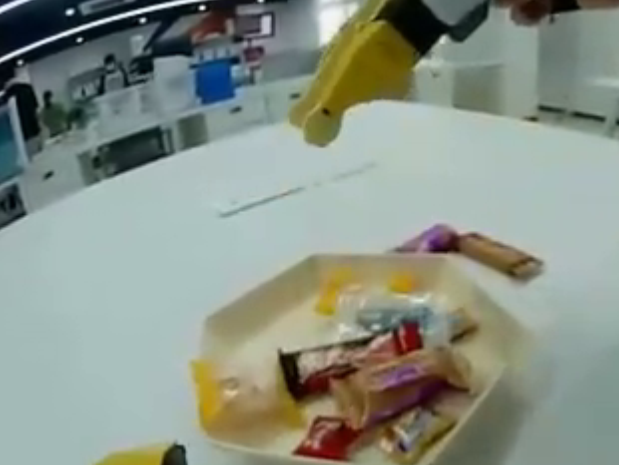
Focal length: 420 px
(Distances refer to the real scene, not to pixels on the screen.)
Operator: Length of the straight line joining pixel x=540, y=90 and pixel x=170, y=16?
Robot: 5.56 m
Operator: how far away is pixel x=540, y=90 from the camera in this shot
Robot: 4.37 m
Operator: Is pixel x=376, y=450 further back in the scene than pixel x=210, y=284?
Robot: no
Operator: Tell me if pixel x=170, y=16 is nearer to the camera than 8 m.
Robot: yes
Operator: Compute the depth of pixel x=136, y=14 in camera coordinates.
Robot: 5.71 m
Operator: What's the spatial distance between pixel x=584, y=60 and pixel x=136, y=14?
Robot: 6.35 m
Operator: From where this photo was taken, how far away is pixel x=584, y=60?
Robot: 3.73 m
Operator: Range to pixel x=254, y=144?
Robot: 1.01 m
